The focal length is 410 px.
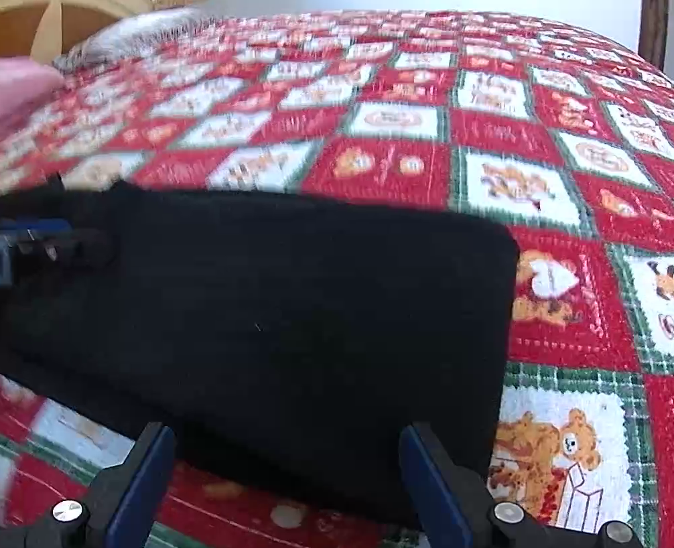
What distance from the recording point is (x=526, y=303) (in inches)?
6.83

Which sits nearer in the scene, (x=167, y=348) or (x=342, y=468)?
(x=342, y=468)

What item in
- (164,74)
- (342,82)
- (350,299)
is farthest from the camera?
(164,74)

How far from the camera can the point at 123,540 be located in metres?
0.06

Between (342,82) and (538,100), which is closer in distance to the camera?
(538,100)

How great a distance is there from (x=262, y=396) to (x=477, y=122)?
313 mm

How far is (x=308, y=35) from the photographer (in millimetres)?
779

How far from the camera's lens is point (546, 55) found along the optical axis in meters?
0.62

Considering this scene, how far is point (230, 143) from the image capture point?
1.159ft

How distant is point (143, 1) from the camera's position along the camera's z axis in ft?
4.66

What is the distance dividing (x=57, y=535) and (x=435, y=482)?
7.9cm

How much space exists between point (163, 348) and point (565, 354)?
0.17 m

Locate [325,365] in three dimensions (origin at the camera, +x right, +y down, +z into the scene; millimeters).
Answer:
(-4, 31, 138)

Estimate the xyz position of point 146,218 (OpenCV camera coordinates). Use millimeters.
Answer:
(-111, -35, 223)

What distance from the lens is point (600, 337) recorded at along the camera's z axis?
0.15 metres

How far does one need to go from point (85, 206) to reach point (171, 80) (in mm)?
464

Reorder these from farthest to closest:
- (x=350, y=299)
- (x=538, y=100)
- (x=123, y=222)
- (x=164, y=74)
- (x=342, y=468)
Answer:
(x=164, y=74), (x=538, y=100), (x=123, y=222), (x=350, y=299), (x=342, y=468)

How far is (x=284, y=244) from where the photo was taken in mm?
190

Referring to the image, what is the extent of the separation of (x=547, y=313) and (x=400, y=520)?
0.361 feet

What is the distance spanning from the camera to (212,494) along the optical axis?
13.1 cm

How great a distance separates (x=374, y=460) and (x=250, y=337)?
6.8 cm

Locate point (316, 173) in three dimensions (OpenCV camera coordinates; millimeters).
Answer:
(-13, -69, 279)

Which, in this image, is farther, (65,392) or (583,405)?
(65,392)
